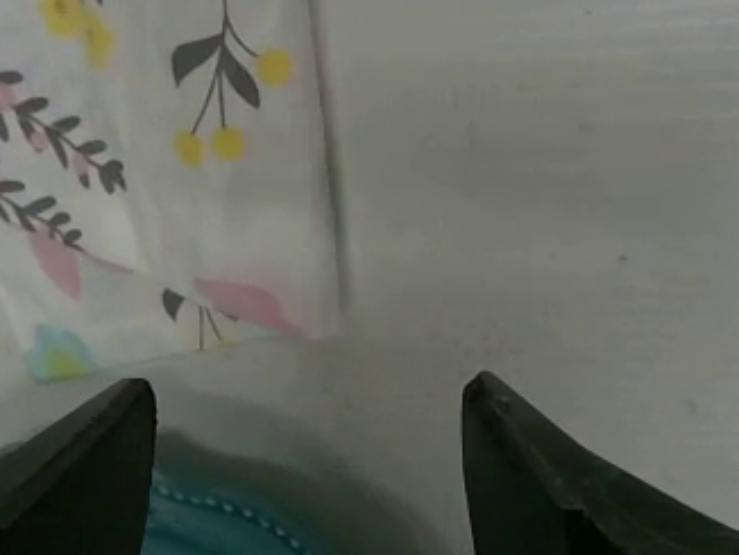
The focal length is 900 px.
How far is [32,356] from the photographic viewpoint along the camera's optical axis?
0.253m

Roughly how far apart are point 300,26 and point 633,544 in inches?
5.64

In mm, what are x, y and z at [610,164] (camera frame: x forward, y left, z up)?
(183, -49, 23)

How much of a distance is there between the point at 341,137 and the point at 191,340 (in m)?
0.071

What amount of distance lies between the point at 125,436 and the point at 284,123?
95 millimetres

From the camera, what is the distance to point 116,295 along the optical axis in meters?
0.235

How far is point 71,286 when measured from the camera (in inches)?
9.41

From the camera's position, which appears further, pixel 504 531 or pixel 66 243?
pixel 66 243

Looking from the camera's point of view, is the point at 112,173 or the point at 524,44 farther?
the point at 112,173

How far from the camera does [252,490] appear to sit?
246mm

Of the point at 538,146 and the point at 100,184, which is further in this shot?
the point at 100,184

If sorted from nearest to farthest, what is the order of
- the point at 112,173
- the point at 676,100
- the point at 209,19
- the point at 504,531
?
the point at 504,531
the point at 676,100
the point at 209,19
the point at 112,173

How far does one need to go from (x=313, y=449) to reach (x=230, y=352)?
0.110ft

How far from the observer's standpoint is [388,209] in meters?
0.202

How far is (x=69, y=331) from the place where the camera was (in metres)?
0.245

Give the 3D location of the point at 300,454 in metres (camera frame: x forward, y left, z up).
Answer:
(0.237, 0.018, -0.047)

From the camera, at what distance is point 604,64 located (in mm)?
176

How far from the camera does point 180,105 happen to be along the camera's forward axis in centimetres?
20.8

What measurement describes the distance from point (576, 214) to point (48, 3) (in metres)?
0.131

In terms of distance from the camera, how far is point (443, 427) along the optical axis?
21.9cm

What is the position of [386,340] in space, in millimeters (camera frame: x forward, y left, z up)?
(215, -4, -15)

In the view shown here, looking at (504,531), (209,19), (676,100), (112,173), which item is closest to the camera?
(504,531)
